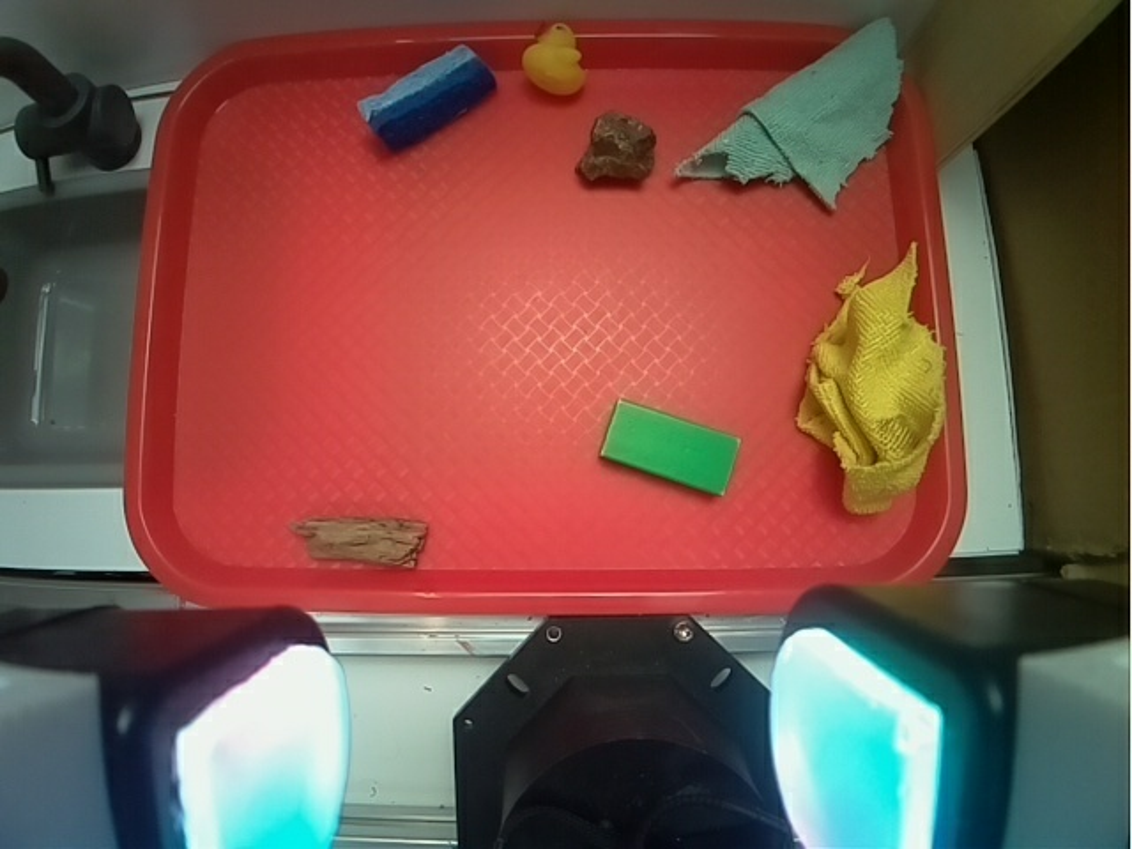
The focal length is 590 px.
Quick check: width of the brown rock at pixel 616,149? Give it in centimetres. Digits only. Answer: 3.5
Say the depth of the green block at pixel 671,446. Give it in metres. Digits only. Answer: 0.284
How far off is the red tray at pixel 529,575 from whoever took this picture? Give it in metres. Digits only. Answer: 0.288
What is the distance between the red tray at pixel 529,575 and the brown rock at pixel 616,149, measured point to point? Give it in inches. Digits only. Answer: 8.7
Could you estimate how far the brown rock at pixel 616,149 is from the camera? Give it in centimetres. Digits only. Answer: 29.4
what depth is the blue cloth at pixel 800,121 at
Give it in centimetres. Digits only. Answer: 28.6
